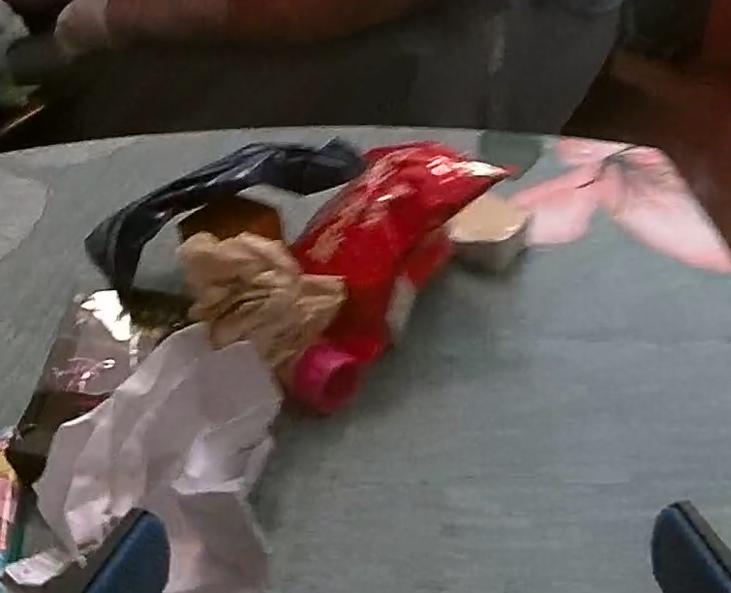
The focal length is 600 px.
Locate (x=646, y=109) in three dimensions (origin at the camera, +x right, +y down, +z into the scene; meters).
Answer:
(0.945, -0.659, 1.809)

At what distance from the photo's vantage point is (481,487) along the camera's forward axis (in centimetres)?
18.9

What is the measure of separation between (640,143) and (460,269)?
5.237 ft

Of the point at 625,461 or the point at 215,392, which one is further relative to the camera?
the point at 625,461

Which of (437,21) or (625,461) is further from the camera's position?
(437,21)

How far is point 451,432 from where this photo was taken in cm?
20.8

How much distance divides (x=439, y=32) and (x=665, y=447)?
0.503m

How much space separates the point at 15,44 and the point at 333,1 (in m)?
0.507

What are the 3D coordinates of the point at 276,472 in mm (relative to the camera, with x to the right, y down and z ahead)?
(-31, 60, 197)

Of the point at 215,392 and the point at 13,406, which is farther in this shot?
the point at 13,406

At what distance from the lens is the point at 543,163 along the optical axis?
1.201 feet

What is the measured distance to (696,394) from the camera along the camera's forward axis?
213 mm

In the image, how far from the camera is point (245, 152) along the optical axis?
251 millimetres

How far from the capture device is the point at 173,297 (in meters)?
0.237

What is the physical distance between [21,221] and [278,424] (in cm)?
25.5

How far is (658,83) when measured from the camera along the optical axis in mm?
2027

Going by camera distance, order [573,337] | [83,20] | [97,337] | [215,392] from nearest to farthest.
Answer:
[215,392]
[97,337]
[573,337]
[83,20]

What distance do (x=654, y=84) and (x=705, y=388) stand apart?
2.236 m

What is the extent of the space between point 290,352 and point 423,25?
0.479m

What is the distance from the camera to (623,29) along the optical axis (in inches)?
70.44

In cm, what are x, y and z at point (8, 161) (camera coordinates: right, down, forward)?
(-30.0, -11.7, 42.5)

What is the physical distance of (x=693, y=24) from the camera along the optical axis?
7.066 ft

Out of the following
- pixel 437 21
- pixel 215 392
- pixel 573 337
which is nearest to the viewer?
pixel 215 392
